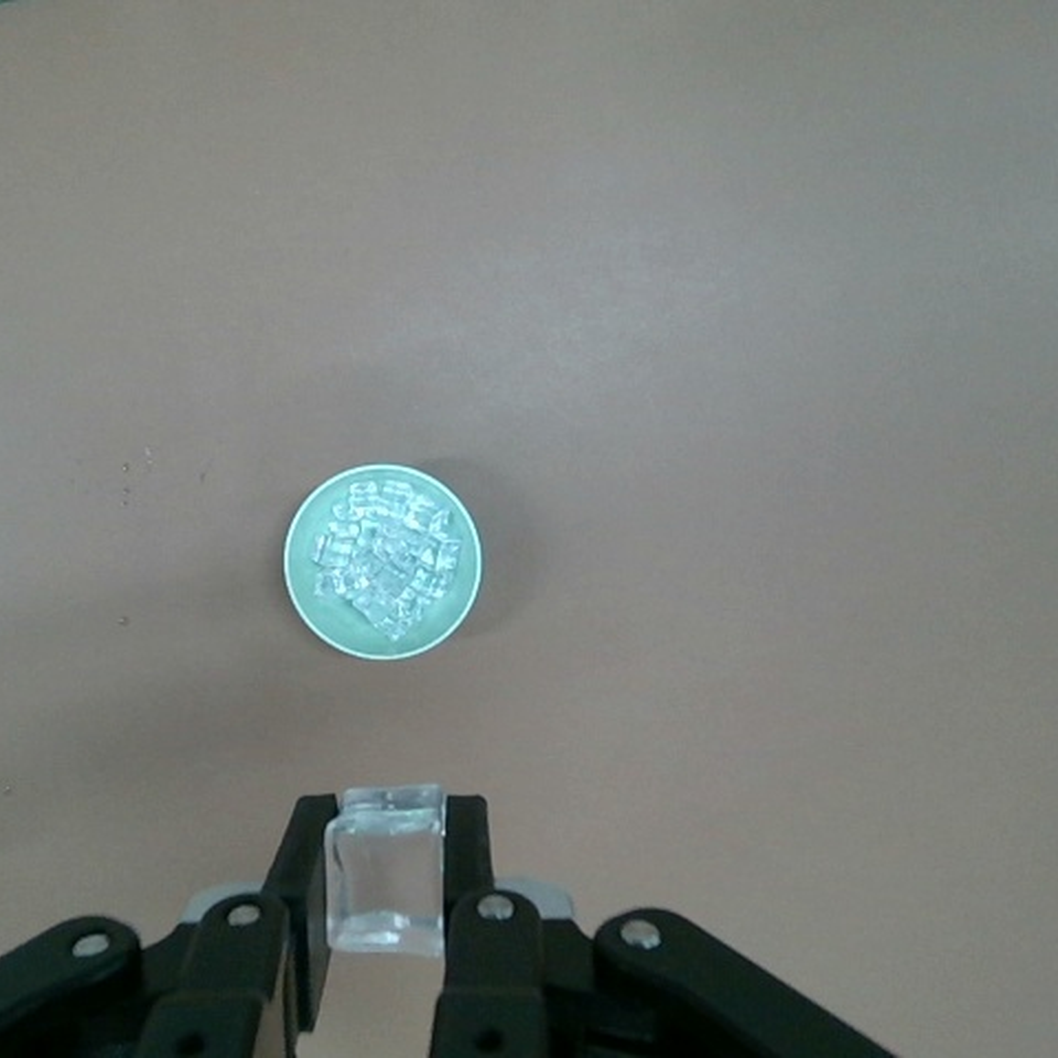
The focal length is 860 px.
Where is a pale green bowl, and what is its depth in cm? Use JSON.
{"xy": [303, 587], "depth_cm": 59.8}
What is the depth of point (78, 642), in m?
0.639
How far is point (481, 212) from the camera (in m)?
0.602
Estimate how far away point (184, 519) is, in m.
0.628
